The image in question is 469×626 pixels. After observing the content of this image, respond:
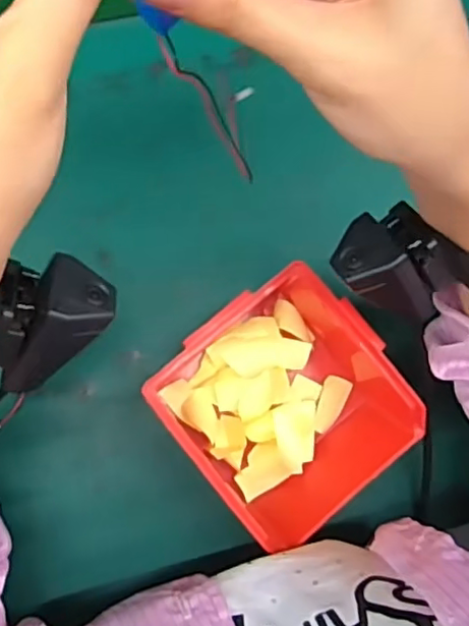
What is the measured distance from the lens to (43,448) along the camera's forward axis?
0.406 metres

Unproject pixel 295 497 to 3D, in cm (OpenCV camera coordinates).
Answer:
(3.9, 11.8, 41.2)

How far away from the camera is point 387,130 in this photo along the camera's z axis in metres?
0.212

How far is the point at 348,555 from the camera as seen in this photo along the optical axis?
33.9cm

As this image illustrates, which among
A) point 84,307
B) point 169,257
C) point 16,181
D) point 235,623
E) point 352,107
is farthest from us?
point 169,257

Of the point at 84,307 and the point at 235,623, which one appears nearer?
the point at 84,307

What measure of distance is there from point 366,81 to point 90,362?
11.15 inches

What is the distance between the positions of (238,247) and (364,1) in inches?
9.43

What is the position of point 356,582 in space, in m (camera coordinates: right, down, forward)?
(0.059, 0.130, 0.310)

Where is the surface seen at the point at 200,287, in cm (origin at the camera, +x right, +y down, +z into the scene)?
(-2.3, -1.7, 43.7)

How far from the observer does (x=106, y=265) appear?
1.397ft

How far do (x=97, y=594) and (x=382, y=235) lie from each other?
0.277 meters

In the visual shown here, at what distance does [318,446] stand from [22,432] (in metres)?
0.191

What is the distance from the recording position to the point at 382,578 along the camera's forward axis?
30.9cm

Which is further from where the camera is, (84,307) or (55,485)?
(55,485)

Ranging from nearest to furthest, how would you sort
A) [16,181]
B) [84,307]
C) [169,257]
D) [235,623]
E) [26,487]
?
1. [16,181]
2. [84,307]
3. [235,623]
4. [26,487]
5. [169,257]

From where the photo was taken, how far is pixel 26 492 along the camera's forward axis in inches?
15.68

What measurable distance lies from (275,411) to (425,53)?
10.13 inches

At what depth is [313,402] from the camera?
41.5 centimetres

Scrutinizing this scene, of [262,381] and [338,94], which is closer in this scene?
[338,94]

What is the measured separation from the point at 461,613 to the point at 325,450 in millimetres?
177

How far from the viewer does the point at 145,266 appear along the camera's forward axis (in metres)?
0.438

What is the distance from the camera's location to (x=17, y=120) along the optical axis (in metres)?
0.176
